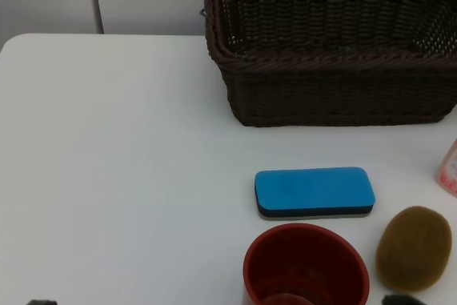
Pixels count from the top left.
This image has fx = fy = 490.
- What would the blue eraser measure tip to tip? Use inches. Answer in JSON.
- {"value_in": 4.5}
- Which of the kiwi and the pink bottle at <446, 174> is the camera farther from? Answer in JSON.
- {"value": "pink bottle"}
- distance from camera to the cup? Use inches. Answer in JSON.
- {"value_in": 15.9}
